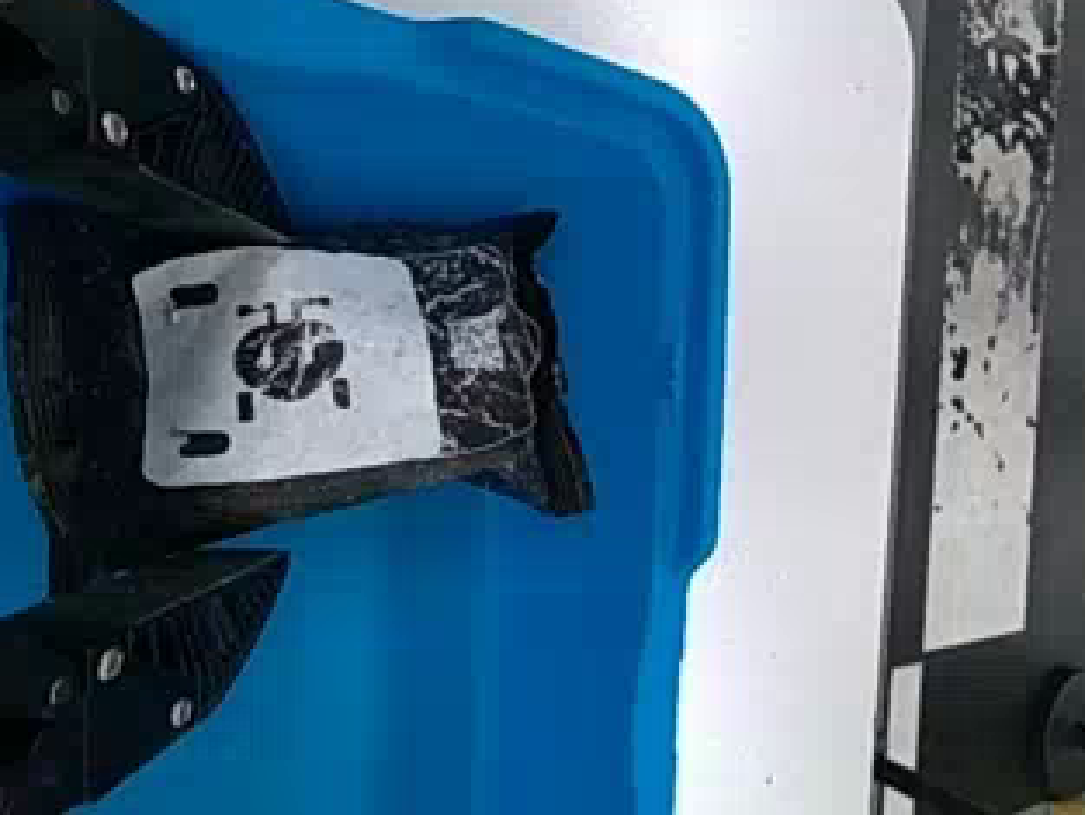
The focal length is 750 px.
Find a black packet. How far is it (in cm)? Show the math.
Pixel: (88, 376)
Edges: (15, 399), (555, 329)
Span in pixels = √((555 − 15)² + (399 − 329)²) = 545 px
Actual span ≈ 12.5 cm
Distance = focal length × actual span ÷ span in pixels = 750 × 12.5 ÷ 545 = 17.2 cm
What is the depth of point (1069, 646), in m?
1.934
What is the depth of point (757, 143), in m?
0.298
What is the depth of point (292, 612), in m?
0.216
